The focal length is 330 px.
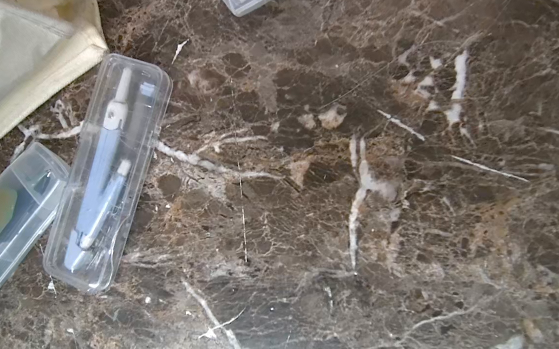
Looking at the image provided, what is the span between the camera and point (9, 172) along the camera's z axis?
217 millimetres

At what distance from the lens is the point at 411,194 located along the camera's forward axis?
18.7 cm

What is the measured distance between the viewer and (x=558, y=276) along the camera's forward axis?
171 millimetres

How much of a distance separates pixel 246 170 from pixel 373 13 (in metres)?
0.116

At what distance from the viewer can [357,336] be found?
7.26 inches

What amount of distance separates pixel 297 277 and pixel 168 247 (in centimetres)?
8.5

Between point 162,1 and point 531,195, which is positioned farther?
point 162,1

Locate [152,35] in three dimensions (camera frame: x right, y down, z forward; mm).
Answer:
(-86, -87, 225)

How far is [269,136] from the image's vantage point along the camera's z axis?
20.5 centimetres

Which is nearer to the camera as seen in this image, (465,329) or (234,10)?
(465,329)

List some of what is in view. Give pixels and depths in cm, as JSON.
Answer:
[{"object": "marble tabletop", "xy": [466, 153], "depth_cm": 18.4}]

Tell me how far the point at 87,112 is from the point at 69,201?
0.055m

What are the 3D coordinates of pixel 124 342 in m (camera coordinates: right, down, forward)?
(-0.101, 0.103, 0.208)

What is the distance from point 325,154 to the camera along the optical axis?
197mm

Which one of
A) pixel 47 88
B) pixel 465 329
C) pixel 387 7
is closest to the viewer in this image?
pixel 465 329

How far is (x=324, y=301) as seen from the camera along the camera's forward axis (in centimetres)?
19.0

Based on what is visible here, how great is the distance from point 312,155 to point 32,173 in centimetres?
18.5

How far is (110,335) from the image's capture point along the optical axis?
21.0 centimetres
